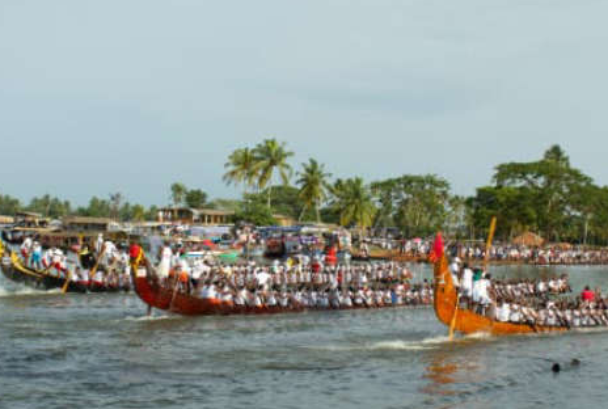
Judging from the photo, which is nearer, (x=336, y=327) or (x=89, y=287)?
(x=336, y=327)

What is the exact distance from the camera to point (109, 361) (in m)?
23.9

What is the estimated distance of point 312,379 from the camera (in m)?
22.5

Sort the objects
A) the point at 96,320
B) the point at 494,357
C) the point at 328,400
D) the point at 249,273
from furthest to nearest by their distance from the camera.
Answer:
the point at 249,273 → the point at 96,320 → the point at 494,357 → the point at 328,400

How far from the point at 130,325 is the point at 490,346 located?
13257 mm

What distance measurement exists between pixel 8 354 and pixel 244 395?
8.21m

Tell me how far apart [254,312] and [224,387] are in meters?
14.4

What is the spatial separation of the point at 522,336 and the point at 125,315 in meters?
16.0

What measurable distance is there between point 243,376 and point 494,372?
24.4 ft

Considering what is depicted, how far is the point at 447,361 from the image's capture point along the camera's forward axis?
25752 mm

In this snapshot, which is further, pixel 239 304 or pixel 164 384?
pixel 239 304

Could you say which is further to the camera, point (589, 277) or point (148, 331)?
point (589, 277)

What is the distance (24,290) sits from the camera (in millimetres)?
44497

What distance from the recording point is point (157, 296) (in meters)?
33.2

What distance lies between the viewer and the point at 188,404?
19.3 metres

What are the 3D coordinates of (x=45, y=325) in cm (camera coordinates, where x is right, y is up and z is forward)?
(-955, -447, 3058)

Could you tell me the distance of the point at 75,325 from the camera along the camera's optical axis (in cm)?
3091

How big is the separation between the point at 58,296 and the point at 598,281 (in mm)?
46162

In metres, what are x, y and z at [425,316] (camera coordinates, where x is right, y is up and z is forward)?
(5.60, -5.17, 38.30)

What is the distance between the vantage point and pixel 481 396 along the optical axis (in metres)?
21.3

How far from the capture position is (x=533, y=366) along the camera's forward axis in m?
25.6

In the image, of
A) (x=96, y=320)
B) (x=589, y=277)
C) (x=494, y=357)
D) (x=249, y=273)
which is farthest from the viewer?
(x=589, y=277)

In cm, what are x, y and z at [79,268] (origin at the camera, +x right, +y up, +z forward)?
(-1199, -339, 4407)
